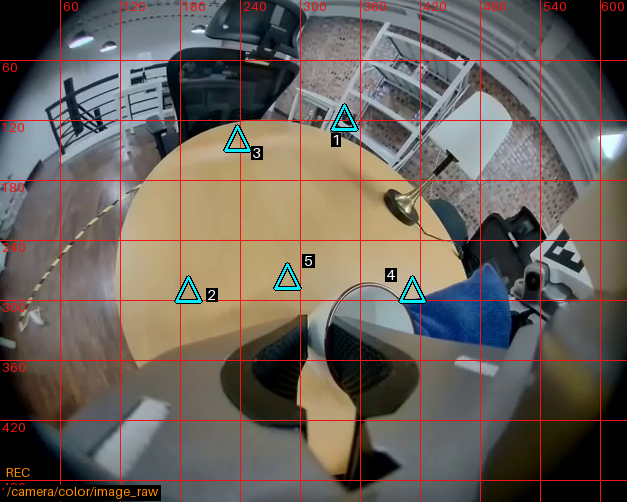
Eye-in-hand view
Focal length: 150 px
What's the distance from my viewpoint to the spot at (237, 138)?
29.6 centimetres.
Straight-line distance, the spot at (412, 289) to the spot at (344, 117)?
246.5 centimetres.
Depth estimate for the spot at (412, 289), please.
26.1 centimetres.
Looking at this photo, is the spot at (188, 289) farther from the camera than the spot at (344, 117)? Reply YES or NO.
NO.
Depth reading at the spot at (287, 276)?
18.2 centimetres.
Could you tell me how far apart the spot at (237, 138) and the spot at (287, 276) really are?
36.5 centimetres.
